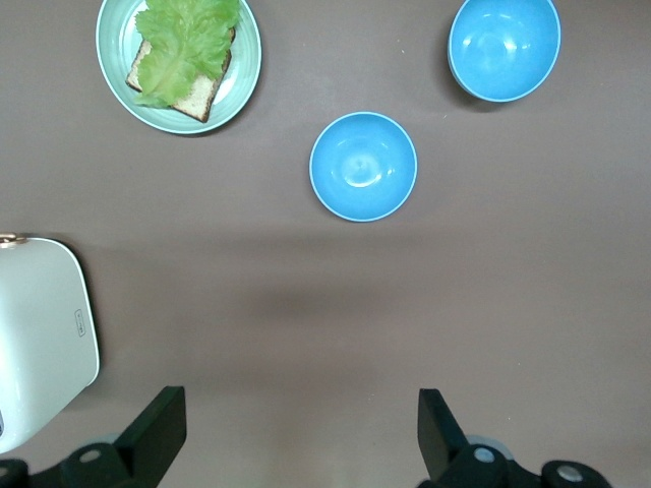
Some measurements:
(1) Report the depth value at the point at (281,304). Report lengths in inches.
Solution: 23.0 inches
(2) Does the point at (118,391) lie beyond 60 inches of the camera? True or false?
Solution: false
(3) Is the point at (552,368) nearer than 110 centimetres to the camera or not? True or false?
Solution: true
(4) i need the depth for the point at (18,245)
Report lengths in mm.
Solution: 504 millimetres
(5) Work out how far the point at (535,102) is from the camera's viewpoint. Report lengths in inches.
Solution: 21.0 inches
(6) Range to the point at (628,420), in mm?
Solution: 648 millimetres
